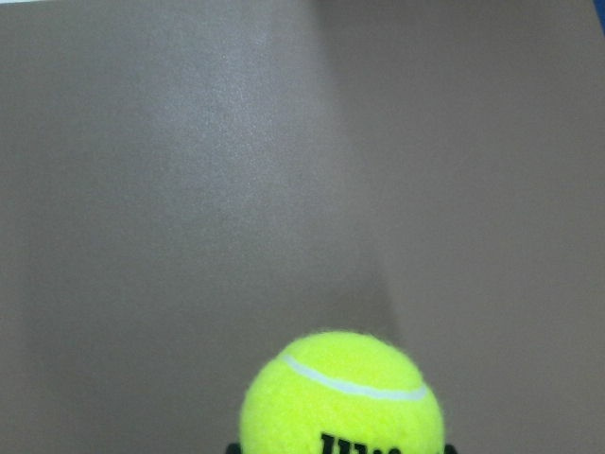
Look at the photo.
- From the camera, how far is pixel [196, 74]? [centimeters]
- That's 21.2 cm.
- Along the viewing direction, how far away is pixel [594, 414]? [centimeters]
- That's 20.0 cm.
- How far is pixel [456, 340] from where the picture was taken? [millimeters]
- It's 199 mm away.
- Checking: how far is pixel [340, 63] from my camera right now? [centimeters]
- The depth is 22.5 cm.
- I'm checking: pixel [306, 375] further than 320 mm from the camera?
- No.
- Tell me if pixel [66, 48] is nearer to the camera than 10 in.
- Yes.
